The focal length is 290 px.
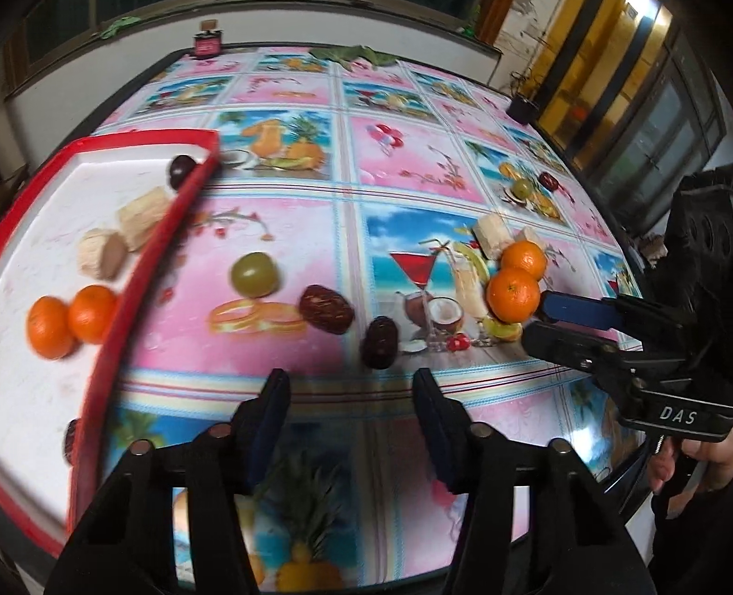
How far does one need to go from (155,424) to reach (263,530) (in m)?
0.07

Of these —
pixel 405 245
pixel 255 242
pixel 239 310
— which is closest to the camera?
pixel 239 310

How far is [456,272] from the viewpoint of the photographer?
0.643 ft

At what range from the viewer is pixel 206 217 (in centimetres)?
16.9

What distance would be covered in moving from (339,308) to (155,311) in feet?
0.35

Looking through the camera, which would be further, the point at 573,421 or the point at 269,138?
the point at 269,138

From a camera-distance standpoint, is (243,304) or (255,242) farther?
(255,242)

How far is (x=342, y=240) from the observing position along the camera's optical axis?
18.5cm

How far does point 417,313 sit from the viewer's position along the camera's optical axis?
17.1 centimetres

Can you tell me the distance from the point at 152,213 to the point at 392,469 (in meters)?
0.19

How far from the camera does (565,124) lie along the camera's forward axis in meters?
0.98

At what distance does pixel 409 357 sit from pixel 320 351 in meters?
0.05

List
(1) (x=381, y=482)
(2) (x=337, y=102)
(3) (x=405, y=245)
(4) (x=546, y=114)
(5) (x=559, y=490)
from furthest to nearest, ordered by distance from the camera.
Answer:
1. (4) (x=546, y=114)
2. (2) (x=337, y=102)
3. (3) (x=405, y=245)
4. (1) (x=381, y=482)
5. (5) (x=559, y=490)

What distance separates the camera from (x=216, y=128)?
8.83 inches

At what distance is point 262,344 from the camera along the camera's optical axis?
138 mm

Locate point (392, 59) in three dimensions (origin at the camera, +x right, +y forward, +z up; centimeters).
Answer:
(6.2, 43.3, 48.3)

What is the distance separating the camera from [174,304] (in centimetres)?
13.5

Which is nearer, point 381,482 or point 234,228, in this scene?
point 381,482

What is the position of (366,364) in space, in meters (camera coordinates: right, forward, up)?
(0.000, 0.140, -0.033)

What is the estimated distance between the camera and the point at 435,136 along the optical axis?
0.30 meters

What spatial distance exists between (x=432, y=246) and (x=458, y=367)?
8.9 cm

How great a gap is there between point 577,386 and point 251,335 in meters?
0.23

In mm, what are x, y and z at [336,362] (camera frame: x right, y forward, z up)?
(-15, 144, -33)
